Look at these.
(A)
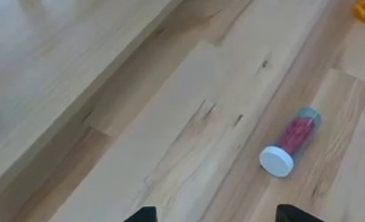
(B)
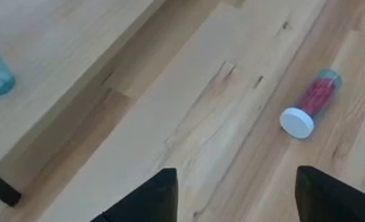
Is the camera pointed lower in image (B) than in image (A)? yes
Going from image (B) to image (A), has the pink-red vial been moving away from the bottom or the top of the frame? the top
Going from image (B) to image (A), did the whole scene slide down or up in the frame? down
